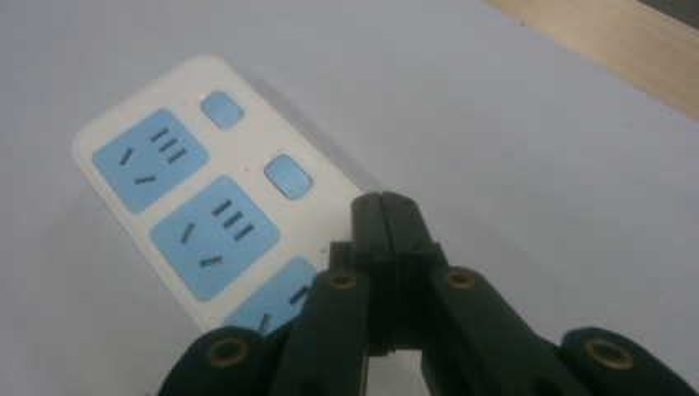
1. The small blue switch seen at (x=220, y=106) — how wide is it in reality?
12 mm.
